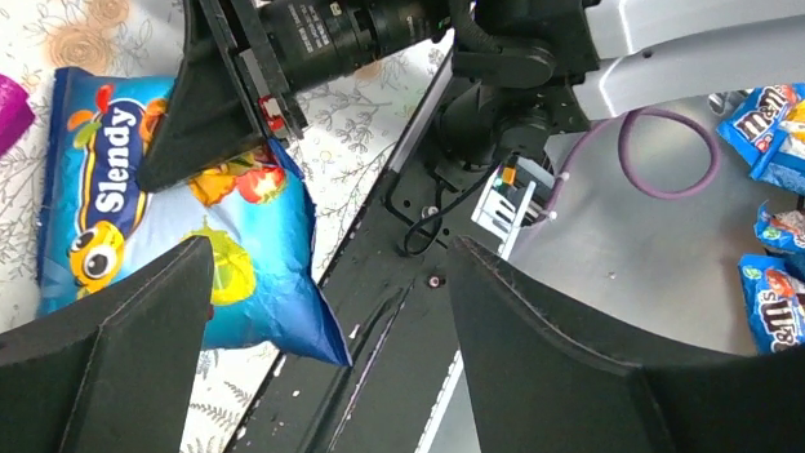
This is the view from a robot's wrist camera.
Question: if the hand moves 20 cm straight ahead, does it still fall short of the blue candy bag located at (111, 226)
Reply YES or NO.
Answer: NO.

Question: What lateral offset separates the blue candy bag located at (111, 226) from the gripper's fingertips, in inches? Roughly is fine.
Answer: Left: 5 in.

